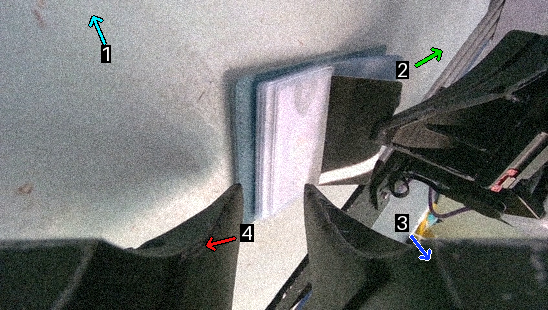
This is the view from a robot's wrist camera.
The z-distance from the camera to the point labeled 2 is 34.3 cm.
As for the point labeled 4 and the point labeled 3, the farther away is the point labeled 4.
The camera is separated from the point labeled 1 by 9.0 cm.
